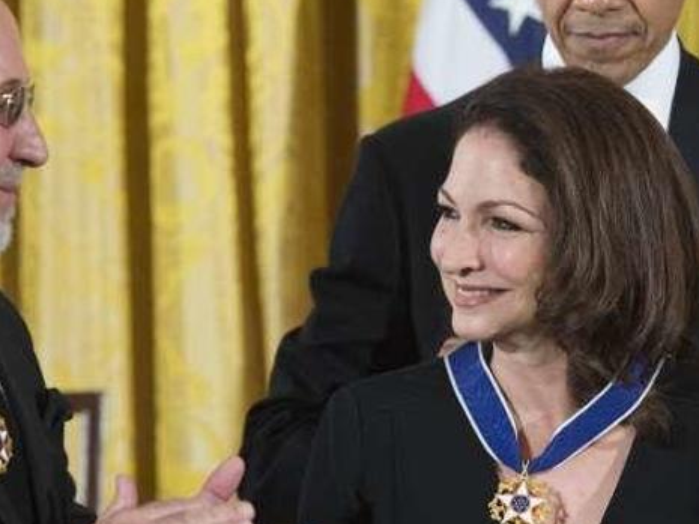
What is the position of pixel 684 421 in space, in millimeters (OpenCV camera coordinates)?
(395, 188, 4396)

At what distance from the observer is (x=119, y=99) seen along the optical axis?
7.96 m

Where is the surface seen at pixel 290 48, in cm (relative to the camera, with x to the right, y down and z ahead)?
(-12, -44, 777)

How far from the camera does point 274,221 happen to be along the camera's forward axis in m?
7.88

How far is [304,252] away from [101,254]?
1.50 feet

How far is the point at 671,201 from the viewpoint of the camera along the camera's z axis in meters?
4.39

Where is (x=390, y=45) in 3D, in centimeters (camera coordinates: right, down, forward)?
(9, -46, 785)

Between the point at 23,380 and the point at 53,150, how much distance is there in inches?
122

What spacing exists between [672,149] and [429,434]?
17.5 inches

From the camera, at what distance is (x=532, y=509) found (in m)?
4.30

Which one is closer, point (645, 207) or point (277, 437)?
point (645, 207)

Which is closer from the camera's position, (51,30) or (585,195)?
(585,195)

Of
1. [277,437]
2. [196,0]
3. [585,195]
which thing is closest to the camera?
[585,195]

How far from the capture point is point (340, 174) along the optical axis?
26.2ft

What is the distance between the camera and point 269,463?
515cm

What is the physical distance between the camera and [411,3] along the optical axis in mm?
7845

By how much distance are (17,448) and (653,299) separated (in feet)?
2.70

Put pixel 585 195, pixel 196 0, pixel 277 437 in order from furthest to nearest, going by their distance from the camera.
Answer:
pixel 196 0
pixel 277 437
pixel 585 195

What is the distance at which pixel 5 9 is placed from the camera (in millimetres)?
4697

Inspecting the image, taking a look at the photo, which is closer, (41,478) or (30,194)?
(41,478)

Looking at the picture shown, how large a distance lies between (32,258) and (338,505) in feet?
12.3

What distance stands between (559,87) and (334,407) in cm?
47

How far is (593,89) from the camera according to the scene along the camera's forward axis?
14.4 ft
